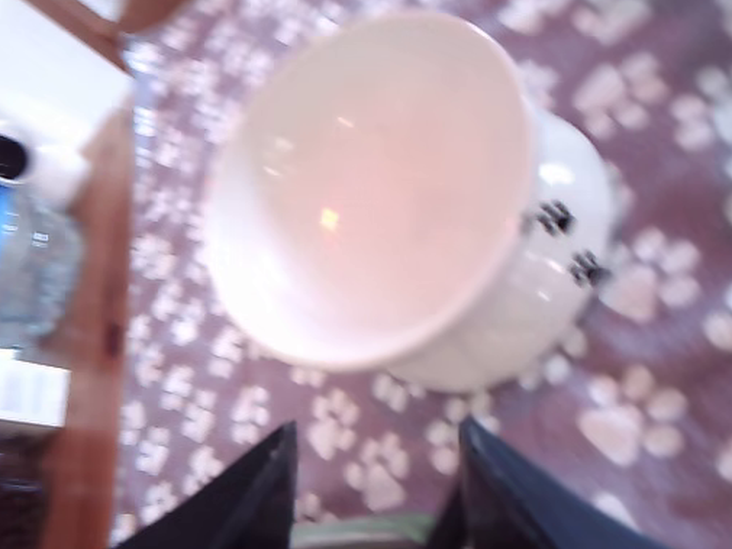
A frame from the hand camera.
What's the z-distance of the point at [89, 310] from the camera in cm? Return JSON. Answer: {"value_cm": 57.6}
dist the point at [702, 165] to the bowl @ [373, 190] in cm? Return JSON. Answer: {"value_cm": 11.5}
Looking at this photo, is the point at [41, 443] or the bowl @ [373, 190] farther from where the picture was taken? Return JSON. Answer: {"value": "point at [41, 443]"}
